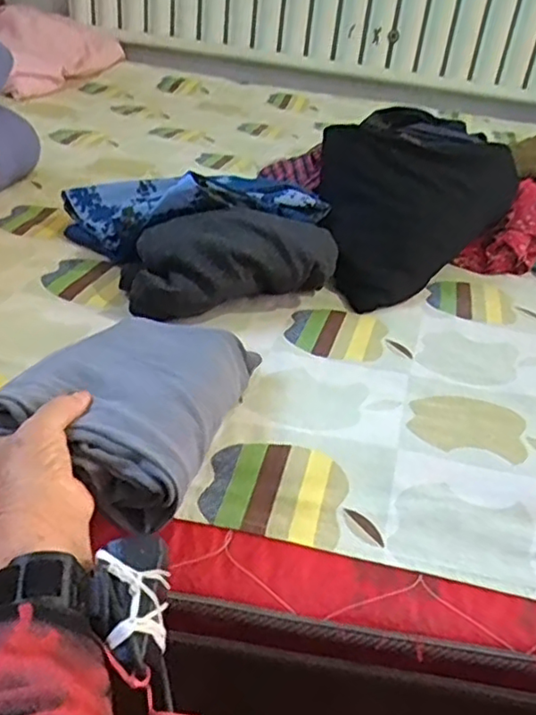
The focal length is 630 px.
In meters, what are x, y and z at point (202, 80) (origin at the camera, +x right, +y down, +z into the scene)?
(-0.185, -0.789, 1.801)

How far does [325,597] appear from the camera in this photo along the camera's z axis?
45.9 cm

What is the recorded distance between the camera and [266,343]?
726 mm

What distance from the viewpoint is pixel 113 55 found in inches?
75.06

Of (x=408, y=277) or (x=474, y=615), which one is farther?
(x=408, y=277)

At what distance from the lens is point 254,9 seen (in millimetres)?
1942

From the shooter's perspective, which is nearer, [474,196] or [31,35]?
[474,196]

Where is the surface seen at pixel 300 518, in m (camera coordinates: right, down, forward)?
(0.026, 0.132, 0.512)

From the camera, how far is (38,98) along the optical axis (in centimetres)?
153.7

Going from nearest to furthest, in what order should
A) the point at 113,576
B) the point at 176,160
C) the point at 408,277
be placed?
the point at 113,576
the point at 408,277
the point at 176,160

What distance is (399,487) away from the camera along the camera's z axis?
1.768 feet

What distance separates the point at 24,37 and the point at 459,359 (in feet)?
5.058

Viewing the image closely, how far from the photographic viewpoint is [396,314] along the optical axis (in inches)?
31.77

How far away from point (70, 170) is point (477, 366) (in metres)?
0.830

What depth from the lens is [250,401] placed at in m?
0.636

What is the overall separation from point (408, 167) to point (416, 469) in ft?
1.569

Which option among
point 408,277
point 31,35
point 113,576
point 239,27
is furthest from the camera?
point 239,27

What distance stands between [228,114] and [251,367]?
4.167ft

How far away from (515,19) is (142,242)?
2047 mm

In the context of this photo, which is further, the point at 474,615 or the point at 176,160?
the point at 176,160

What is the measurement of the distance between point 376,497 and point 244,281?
0.331 m

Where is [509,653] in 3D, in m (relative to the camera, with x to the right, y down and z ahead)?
(0.170, 0.208, 0.433)

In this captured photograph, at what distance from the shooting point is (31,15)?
1.746 metres
